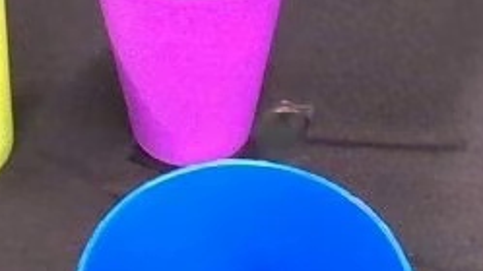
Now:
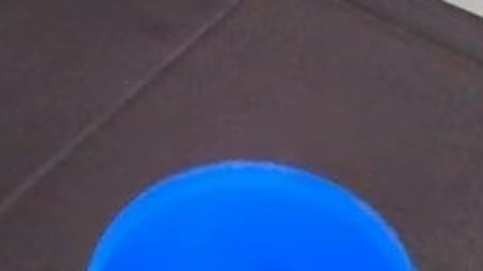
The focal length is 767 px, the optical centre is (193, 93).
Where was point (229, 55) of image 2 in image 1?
out of view
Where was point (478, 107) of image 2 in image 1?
out of view
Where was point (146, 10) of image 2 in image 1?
out of view
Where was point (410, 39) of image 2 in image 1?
out of view
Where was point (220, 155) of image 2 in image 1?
out of view
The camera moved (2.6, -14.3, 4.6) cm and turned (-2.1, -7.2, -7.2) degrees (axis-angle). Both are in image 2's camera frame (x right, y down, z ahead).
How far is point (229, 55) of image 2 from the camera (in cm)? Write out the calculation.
Match in image 1: out of view, so can't triangulate
Estimated depth ≈ 40.4 cm
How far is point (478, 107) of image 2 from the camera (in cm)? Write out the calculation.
Match in image 1: out of view, so can't triangulate
Estimated depth ≈ 37.7 cm
